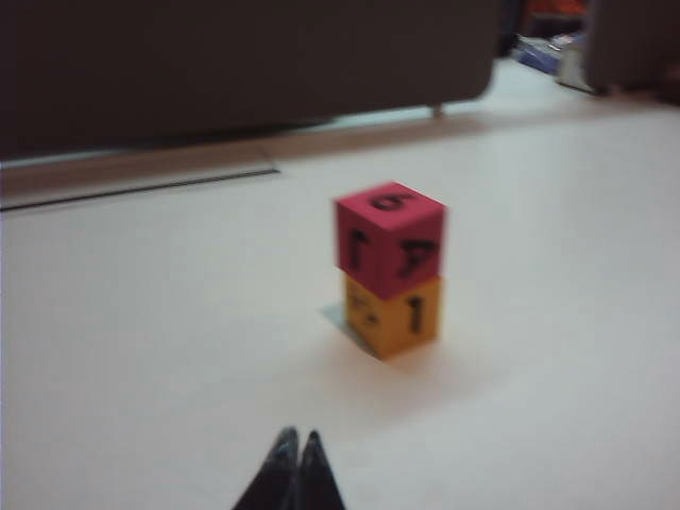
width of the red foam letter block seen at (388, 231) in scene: 6.6 cm
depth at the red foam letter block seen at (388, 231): 27.3 cm
